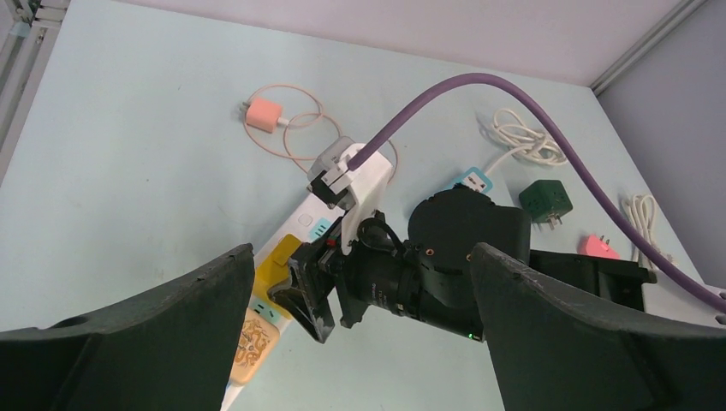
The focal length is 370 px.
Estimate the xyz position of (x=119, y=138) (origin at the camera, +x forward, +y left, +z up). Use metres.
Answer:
(0.477, 0.322, 0.089)

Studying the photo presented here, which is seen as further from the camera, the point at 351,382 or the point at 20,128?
the point at 20,128

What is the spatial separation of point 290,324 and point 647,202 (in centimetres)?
72.1

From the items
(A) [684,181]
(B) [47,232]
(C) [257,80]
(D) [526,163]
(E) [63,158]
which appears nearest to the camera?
(B) [47,232]

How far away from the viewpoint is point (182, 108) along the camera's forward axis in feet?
1.739

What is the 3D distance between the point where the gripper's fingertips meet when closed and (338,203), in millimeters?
114

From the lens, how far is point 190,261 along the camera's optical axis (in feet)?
1.416

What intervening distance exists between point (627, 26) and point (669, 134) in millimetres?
254

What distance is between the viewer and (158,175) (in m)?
0.469

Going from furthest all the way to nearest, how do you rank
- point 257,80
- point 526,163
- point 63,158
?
point 526,163, point 257,80, point 63,158

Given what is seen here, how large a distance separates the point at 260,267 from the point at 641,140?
91.8 cm

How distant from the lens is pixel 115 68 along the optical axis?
52.8 cm

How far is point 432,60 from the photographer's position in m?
0.778

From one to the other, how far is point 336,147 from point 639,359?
21.9 centimetres

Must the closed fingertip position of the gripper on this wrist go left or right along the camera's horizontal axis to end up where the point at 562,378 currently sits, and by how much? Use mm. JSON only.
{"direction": "right", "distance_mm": 45}

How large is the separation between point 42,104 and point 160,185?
0.610 ft

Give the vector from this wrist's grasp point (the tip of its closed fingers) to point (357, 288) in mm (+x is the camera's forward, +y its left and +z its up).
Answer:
(145, 5, -47)

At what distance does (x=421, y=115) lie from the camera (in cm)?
68.3

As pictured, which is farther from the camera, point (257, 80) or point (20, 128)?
point (257, 80)

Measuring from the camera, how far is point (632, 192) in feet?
2.530

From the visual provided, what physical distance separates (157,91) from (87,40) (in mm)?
131

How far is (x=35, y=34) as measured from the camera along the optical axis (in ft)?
1.789

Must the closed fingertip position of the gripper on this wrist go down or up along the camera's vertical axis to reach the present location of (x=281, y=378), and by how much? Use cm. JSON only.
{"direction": "down", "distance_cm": 17.0}

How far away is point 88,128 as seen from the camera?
0.471 metres

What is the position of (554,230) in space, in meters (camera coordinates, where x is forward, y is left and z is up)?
(0.645, -0.332, -0.044)

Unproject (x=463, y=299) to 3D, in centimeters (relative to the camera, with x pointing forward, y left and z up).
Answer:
(22.4, -6.0, -5.7)

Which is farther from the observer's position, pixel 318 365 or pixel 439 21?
pixel 439 21
